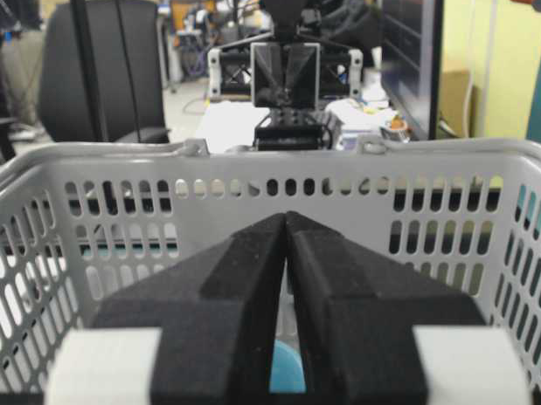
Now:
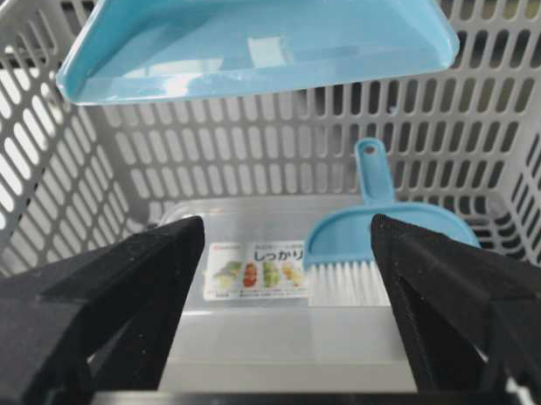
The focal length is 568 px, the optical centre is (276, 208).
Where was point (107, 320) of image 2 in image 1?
on the gripper
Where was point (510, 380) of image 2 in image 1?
on the gripper
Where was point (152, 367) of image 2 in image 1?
on the gripper
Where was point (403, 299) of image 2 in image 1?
on the gripper
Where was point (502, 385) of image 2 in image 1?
on the gripper
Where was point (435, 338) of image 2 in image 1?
on the gripper
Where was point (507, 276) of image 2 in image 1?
on the gripper
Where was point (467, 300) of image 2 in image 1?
on the gripper
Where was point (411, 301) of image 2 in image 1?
on the gripper
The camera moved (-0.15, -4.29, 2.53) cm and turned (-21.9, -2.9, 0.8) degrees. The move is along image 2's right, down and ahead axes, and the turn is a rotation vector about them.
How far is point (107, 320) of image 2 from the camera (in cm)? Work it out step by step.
In image 1: it moves with the camera, so can't triangulate
Estimated depth ≈ 9.4 cm
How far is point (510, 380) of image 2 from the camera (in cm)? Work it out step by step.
In image 1: it moves with the camera, so can't triangulate
Estimated depth ≈ 7.8 cm
